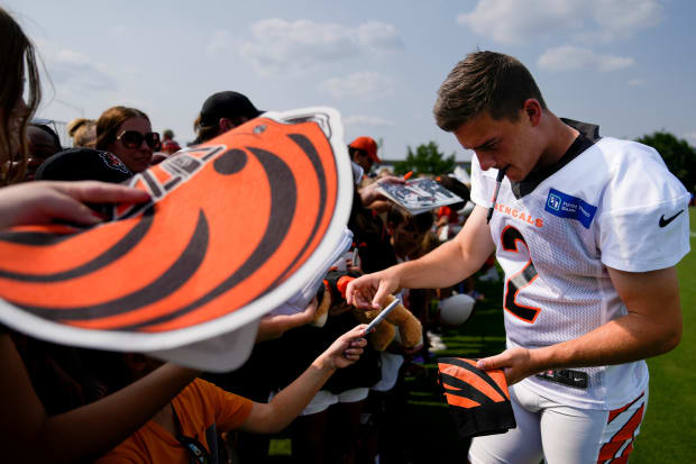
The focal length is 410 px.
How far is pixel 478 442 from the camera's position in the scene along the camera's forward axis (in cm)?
190

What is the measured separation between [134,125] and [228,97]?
0.78m

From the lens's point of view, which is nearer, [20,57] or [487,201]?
[20,57]

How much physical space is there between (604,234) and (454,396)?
2.43 feet

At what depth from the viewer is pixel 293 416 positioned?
1.41m

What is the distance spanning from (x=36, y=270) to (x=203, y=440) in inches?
37.6

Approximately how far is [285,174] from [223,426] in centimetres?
111

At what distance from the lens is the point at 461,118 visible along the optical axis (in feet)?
5.12

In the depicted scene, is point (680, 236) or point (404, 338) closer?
point (680, 236)

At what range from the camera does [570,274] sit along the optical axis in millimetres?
1560

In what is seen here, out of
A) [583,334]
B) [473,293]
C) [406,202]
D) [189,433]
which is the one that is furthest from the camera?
[473,293]

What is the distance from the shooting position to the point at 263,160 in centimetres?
67

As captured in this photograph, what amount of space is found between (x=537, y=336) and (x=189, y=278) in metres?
1.57

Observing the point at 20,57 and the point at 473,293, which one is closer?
the point at 20,57

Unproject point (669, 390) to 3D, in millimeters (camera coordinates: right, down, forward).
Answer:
(3305, 1627, 4246)

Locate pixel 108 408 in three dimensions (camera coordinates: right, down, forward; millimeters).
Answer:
(-415, 305, 715)

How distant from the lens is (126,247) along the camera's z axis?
1.86 feet

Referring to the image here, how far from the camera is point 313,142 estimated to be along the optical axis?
27.9 inches

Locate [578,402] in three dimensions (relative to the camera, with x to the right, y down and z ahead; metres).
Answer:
(0.90, 0.66, 1.61)

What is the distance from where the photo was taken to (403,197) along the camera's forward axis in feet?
10.5

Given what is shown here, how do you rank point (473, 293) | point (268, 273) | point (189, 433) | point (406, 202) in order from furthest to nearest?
point (473, 293)
point (406, 202)
point (189, 433)
point (268, 273)

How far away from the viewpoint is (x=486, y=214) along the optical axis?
6.49 feet

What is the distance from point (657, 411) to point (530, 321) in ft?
10.7
